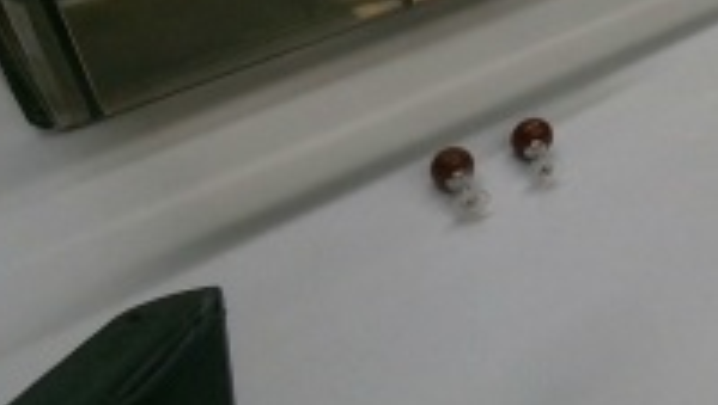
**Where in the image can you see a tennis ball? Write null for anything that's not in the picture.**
null

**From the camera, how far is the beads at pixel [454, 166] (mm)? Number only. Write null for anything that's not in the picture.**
195

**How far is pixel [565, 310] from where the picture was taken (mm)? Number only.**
175

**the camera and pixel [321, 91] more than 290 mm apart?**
No

